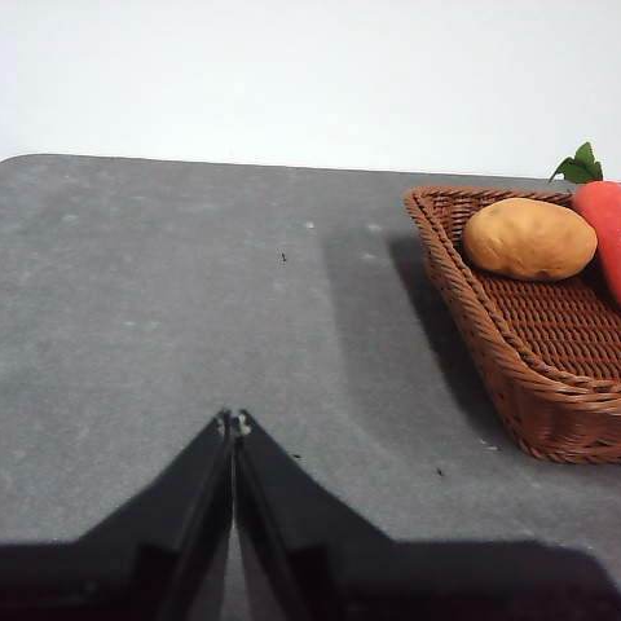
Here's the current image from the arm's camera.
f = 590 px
Q1. Width of the potato @ (518, 238) please.
A1. 60 millimeters.

Q2. How far from the camera would you say the wicker basket @ (553, 348) is?
A2. 383 millimeters.

Q3. Estimate the distance from the camera to the potato @ (518, 238).
A3. 440 millimeters.

